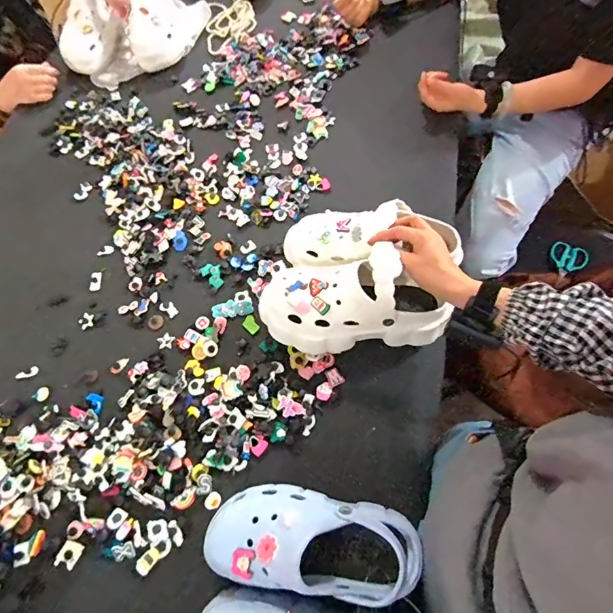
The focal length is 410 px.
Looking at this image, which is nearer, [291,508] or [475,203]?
[291,508]

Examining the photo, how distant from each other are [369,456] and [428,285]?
0.251m

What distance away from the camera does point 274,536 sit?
45.8 cm

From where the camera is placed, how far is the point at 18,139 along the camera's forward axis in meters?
0.913

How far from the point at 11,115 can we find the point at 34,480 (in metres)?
0.828

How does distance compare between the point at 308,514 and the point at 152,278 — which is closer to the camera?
the point at 308,514

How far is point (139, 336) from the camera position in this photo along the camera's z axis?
67.5 centimetres

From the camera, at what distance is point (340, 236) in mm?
626

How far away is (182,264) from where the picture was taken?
72.4 centimetres

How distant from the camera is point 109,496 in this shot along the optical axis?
56.9 cm

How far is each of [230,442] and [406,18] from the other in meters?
0.960

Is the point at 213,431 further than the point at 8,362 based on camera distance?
No

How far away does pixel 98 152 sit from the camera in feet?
2.794

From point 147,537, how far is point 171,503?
4.9 cm

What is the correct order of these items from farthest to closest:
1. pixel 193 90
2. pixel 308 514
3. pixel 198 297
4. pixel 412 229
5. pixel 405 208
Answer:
pixel 193 90
pixel 198 297
pixel 405 208
pixel 412 229
pixel 308 514

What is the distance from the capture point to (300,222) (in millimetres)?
689

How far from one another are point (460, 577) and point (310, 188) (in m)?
0.628

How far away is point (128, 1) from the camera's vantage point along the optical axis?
903mm

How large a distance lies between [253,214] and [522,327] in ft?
1.617

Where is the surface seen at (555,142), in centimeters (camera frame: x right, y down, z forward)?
(58.9, -38.8, 98.0)

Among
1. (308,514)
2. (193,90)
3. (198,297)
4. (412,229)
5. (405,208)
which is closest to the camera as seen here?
(308,514)

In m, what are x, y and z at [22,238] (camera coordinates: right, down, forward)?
(-0.547, -0.132, 0.798)

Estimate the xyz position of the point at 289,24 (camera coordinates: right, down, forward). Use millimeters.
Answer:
(-40, -674, 991)
